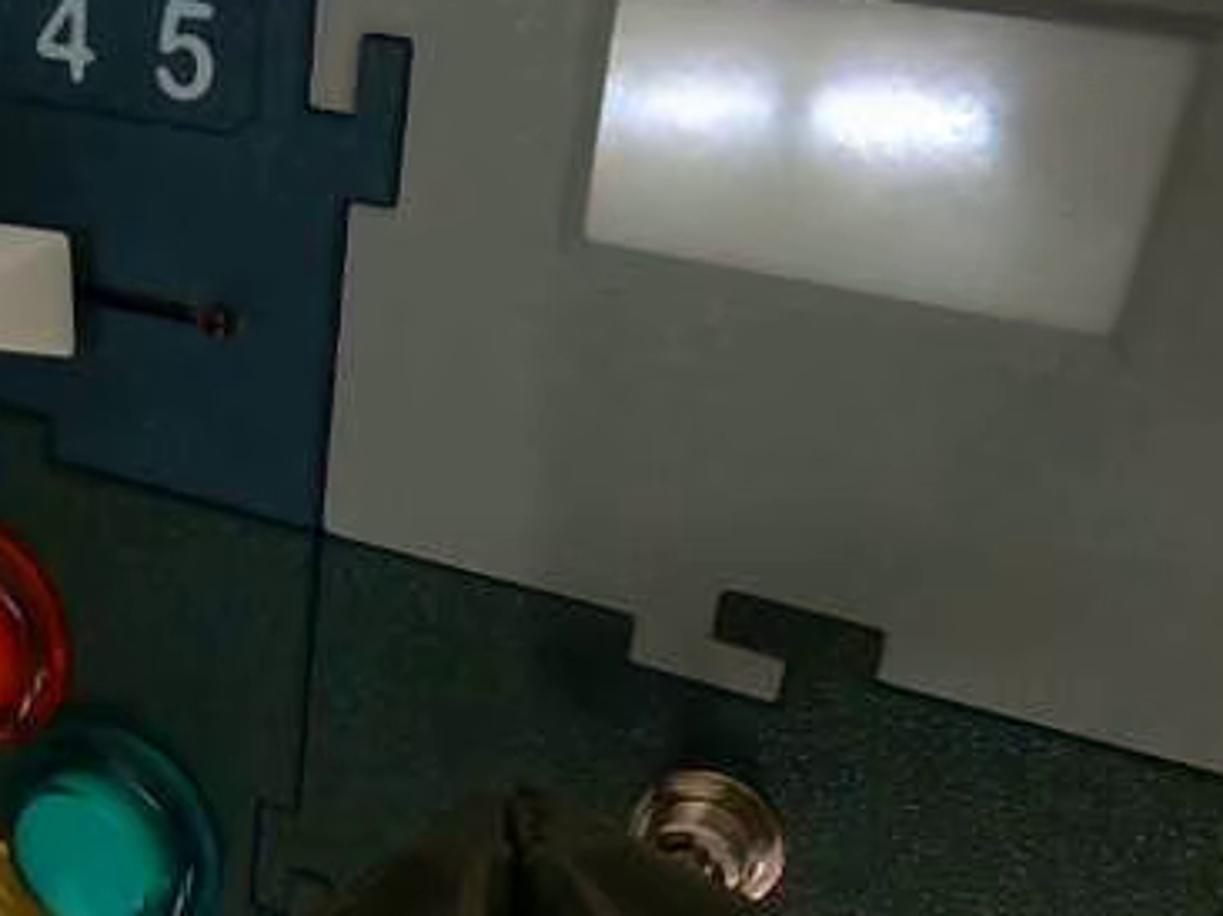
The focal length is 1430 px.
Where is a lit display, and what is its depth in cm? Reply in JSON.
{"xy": [893, 145], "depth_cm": 12.9}
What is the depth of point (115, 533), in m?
0.177
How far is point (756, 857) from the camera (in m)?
0.154
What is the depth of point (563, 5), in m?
0.136
